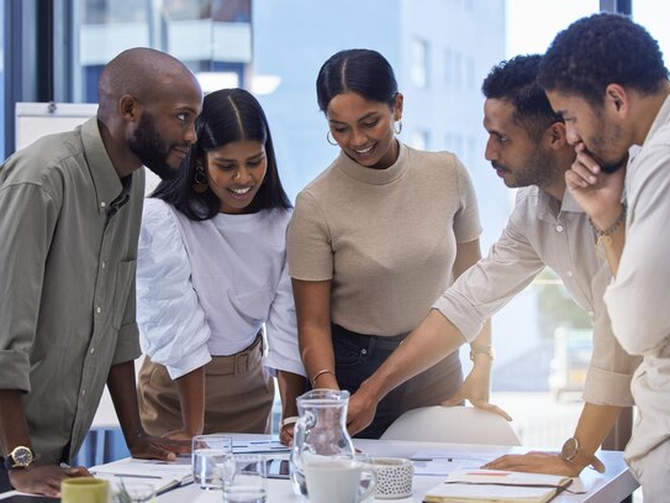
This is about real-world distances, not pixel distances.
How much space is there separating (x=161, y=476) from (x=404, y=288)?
91 cm

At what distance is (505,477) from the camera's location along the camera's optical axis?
2.00m

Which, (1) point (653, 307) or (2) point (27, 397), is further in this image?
(2) point (27, 397)

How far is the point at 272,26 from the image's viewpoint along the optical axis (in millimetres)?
4595

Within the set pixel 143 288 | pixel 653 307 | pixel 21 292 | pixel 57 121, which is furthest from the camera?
pixel 57 121

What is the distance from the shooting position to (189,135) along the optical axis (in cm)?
233

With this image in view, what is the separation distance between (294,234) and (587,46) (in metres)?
1.08

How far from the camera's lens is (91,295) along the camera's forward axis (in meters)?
2.23

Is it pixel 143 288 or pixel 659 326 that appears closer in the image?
pixel 659 326

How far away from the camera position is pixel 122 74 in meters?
2.29

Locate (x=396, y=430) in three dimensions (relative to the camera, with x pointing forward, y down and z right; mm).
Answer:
(2734, 473, 163)

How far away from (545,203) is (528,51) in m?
1.99

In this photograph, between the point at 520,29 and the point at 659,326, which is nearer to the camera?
the point at 659,326

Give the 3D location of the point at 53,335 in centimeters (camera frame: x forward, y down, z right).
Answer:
(215, 17, -58)

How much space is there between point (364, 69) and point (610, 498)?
1.21 meters

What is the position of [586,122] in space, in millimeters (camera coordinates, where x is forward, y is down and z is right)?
(1862, -231, 453)

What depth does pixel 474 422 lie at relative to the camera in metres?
2.71

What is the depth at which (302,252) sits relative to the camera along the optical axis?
2682 millimetres

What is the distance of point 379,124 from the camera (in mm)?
2660

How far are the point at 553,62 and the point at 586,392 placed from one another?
2.47 feet

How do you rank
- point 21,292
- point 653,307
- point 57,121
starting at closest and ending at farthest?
point 653,307
point 21,292
point 57,121

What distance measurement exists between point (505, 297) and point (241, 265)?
27.3 inches

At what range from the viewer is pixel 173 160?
232 cm
